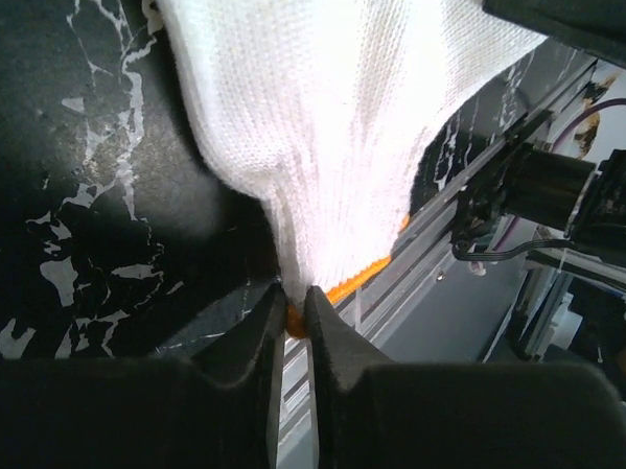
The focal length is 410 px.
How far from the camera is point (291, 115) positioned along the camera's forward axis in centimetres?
12.0

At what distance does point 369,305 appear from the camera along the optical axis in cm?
25.9

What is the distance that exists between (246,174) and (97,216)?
0.041 metres

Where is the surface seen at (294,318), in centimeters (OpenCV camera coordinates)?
(-0.7, 2.9, 14.0)

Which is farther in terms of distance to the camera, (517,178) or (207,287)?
(517,178)

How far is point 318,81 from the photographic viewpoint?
0.400ft

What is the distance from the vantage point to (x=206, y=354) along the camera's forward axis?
8.2 cm

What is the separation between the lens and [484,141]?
0.315 m

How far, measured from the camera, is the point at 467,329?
0.546 metres

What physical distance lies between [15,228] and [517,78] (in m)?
0.344

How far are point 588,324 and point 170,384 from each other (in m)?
1.474

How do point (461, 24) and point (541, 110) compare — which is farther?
point (541, 110)

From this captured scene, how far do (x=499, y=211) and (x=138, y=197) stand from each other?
348mm

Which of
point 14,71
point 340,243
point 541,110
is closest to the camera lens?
point 14,71

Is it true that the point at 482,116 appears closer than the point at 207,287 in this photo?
No

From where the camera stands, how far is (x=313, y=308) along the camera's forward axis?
0.116 m

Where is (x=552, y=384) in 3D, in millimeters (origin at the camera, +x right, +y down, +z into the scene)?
(19, 12, 33)

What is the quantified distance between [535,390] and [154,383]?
31mm

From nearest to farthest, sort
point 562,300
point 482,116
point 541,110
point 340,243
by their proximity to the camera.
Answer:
point 340,243
point 482,116
point 541,110
point 562,300

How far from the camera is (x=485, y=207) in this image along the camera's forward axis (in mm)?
348

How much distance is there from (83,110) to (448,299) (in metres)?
0.377

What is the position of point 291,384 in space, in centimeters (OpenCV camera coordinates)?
(-1.2, 8.1, 21.8)

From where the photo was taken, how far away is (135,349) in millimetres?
125
